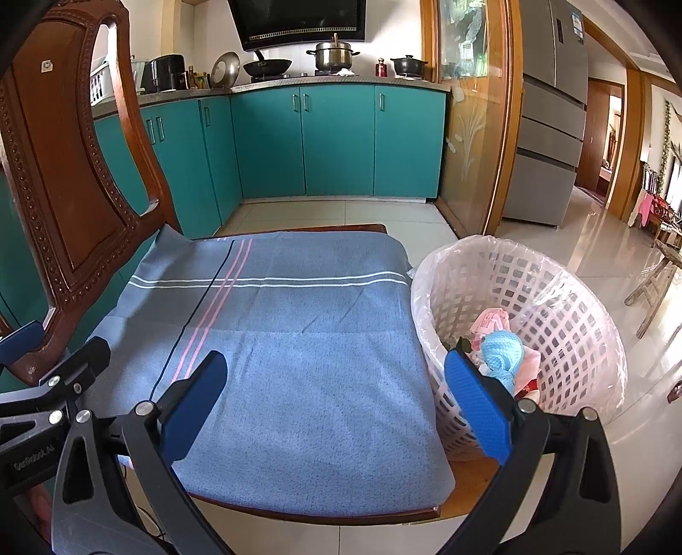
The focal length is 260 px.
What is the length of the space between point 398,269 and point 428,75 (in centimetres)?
183.0

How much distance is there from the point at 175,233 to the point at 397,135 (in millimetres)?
1354

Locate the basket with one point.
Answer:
[576, 307]

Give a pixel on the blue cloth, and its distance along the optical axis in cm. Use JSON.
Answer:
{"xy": [299, 342], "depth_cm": 26.2}

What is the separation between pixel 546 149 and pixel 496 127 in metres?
0.77

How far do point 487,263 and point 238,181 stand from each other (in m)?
1.55

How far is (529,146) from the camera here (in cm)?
112.7

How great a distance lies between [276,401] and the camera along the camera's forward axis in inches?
8.22

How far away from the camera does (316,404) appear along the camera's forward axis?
206 millimetres

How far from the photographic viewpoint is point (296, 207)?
1562 millimetres

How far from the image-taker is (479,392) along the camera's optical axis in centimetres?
7.6

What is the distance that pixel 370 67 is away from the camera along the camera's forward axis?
1427 mm

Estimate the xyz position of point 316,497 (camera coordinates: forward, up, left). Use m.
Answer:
(0.139, -0.159, 0.015)

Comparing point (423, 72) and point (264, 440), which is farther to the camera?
point (423, 72)

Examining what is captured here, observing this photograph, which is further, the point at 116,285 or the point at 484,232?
the point at 484,232

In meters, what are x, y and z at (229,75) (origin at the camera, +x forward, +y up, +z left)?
(1.215, 1.302, 0.702)

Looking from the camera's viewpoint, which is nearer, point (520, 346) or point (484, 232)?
point (520, 346)

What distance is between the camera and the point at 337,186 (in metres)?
1.56

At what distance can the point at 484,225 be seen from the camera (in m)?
1.01
